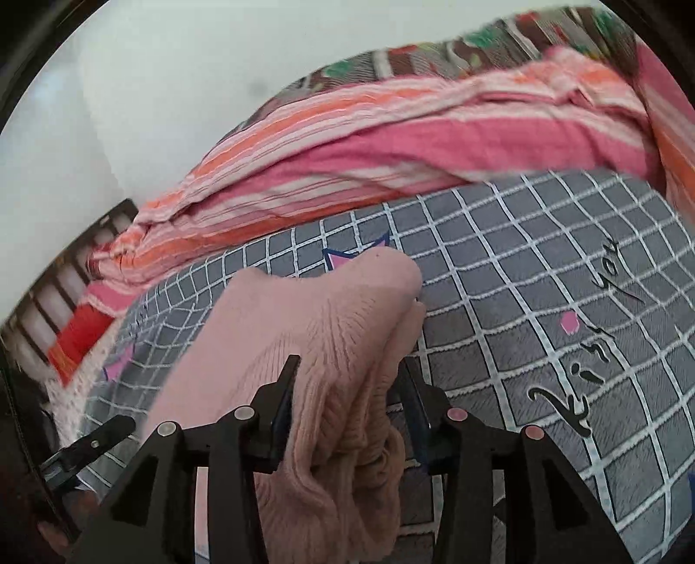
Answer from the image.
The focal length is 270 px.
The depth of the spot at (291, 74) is 49.3 cm.
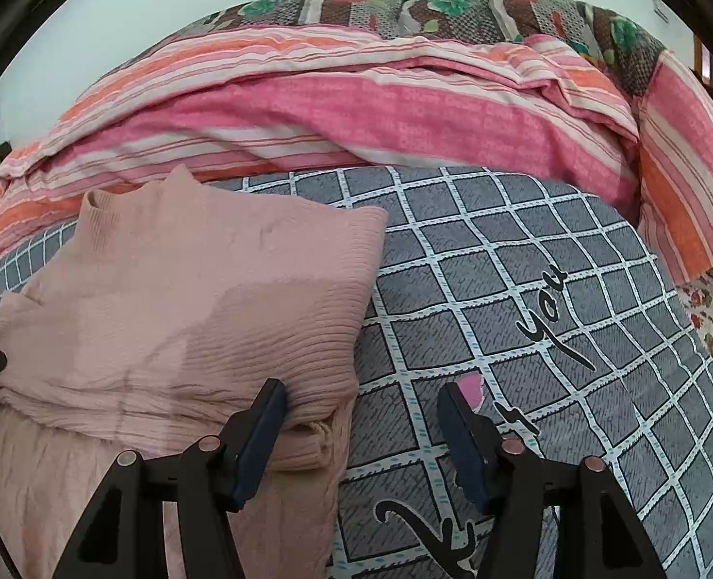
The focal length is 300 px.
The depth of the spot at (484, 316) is 16.2 cm.
